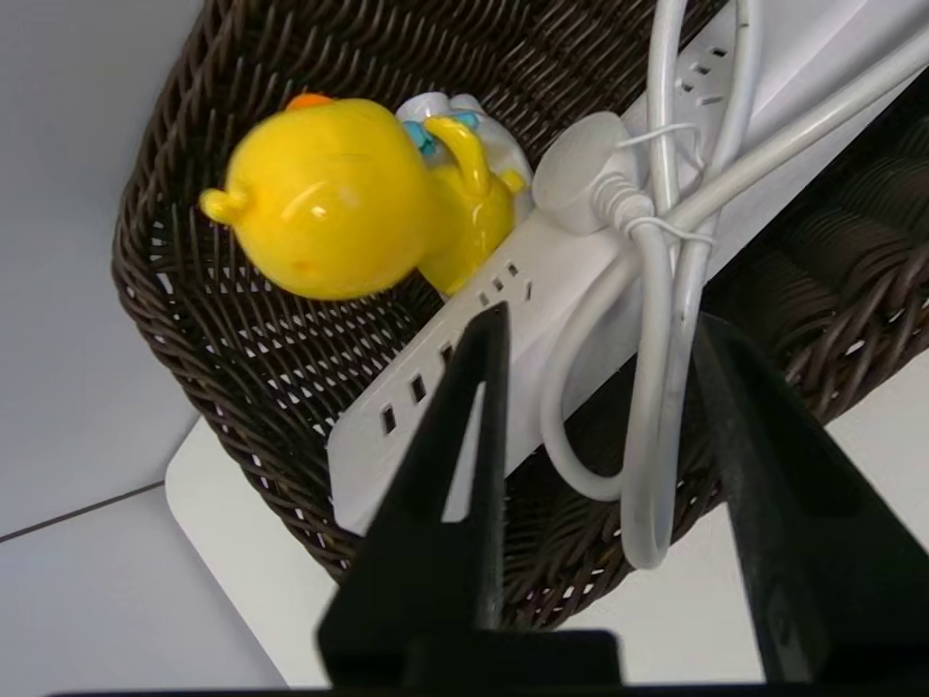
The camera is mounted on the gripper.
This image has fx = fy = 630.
Verify: width of the yellow duck toy at (344,197) > 3 cm?

yes

What's the depth to the yellow duck toy at (344,197)? No need to be exact.

about 16 cm

Let me know the depth of the white power strip at (557,271). No need to be exact.

about 17 cm

